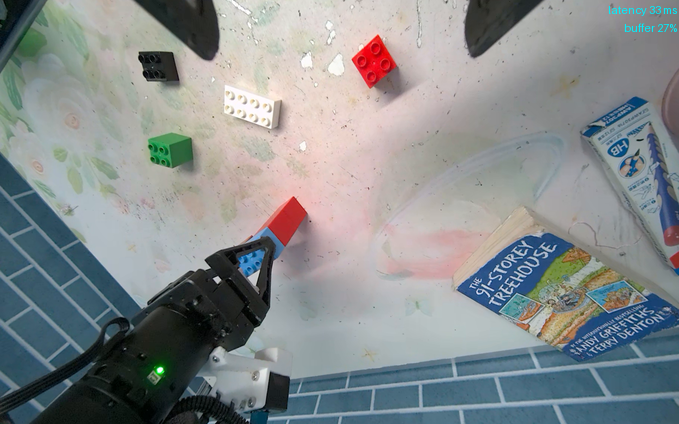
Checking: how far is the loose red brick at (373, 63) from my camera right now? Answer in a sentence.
From where the picture was taken, the loose red brick at (373, 63) is about 23.0 cm away.
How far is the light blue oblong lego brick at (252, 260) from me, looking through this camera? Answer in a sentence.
The light blue oblong lego brick at (252, 260) lies at roughly 25.6 cm from the camera.
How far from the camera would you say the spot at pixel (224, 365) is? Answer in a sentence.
From where the picture was taken, the spot at pixel (224, 365) is about 19.9 cm away.
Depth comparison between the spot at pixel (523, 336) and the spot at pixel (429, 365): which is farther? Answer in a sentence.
From the camera's viewpoint, the farther of the spot at pixel (523, 336) and the spot at pixel (429, 365) is the spot at pixel (429, 365).
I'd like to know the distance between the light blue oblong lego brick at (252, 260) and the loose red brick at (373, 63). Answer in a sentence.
The Euclidean distance from the light blue oblong lego brick at (252, 260) to the loose red brick at (373, 63) measures 21.4 cm.
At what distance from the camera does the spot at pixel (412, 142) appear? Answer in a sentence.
The spot at pixel (412, 142) appears at a camera distance of 29.0 cm.
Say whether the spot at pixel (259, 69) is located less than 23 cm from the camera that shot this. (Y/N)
N.
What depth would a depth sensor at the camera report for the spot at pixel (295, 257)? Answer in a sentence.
Seen from the camera, the spot at pixel (295, 257) lies at a depth of 40.5 cm.
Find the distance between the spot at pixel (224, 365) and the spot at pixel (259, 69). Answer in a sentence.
The spot at pixel (224, 365) and the spot at pixel (259, 69) are 28.3 cm apart.
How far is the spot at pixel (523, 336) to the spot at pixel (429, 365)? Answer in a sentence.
Between the spot at pixel (523, 336) and the spot at pixel (429, 365), the distance is 16.9 cm.
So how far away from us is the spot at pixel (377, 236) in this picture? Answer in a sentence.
Seen from the camera, the spot at pixel (377, 236) lies at a depth of 35.6 cm.
